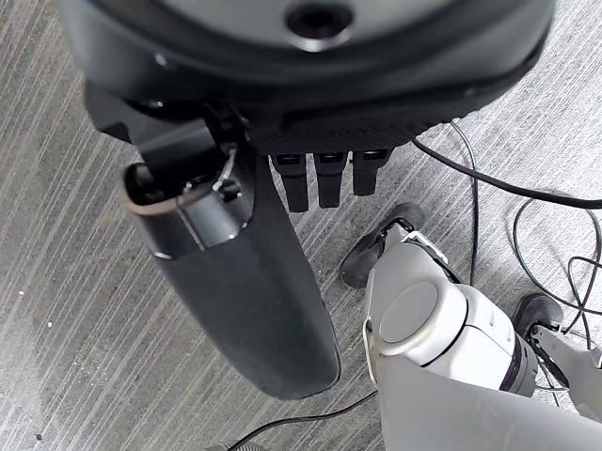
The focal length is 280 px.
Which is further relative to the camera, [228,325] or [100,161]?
[100,161]

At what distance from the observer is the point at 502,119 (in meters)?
0.497

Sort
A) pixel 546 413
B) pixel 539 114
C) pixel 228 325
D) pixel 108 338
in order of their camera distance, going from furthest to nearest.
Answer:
pixel 108 338 > pixel 539 114 > pixel 546 413 > pixel 228 325

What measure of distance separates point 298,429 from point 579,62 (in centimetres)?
87.8

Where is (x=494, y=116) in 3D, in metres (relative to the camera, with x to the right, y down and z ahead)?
(0.341, -0.209, 0.498)

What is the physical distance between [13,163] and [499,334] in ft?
3.011

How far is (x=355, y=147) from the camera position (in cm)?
7.1

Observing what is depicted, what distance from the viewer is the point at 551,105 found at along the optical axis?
484 millimetres

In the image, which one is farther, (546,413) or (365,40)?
(546,413)

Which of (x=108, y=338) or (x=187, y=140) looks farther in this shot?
(x=108, y=338)

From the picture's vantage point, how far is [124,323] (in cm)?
65.2

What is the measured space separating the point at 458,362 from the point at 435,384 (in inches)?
1.57

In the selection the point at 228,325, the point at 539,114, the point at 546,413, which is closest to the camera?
the point at 228,325

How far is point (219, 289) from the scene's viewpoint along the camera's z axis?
0.215 feet

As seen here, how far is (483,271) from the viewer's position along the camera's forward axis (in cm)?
53.0

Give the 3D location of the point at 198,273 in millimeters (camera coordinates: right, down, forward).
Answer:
(-22, 9, 62)

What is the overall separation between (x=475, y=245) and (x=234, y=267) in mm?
574

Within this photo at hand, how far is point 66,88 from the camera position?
1.895ft

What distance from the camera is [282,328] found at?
2.98 inches

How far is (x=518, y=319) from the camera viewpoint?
0.517m

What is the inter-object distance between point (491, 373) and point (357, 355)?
39.6 centimetres

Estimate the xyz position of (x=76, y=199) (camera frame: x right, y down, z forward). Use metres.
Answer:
(-0.484, -0.076, 0.616)

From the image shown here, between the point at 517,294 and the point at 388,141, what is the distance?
0.614 m
